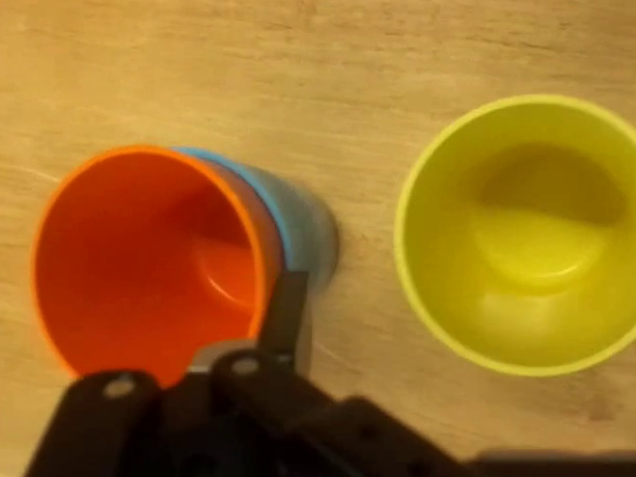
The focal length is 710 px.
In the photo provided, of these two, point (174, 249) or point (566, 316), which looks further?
point (174, 249)

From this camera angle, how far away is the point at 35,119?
33.9 cm

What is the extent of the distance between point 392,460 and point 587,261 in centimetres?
19.8

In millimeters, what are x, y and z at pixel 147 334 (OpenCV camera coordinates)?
(-58, 33, 247)

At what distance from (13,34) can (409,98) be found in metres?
0.192

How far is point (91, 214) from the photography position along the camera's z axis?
0.758 feet

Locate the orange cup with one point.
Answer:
[129, 268]

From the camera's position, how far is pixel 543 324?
0.820ft

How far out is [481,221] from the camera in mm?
273

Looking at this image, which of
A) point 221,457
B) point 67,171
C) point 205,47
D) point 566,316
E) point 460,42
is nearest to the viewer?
point 221,457

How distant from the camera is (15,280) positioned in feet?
1.150

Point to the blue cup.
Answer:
(308,223)

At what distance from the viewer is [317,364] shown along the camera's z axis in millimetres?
306

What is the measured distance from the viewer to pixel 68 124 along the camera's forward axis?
33.4 cm

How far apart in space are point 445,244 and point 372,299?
5.5 centimetres

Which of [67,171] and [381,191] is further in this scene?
[67,171]

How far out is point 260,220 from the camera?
20.2 cm

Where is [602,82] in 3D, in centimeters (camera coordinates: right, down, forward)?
(10.7, -5.9, 25.9)

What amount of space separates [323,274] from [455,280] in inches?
2.05
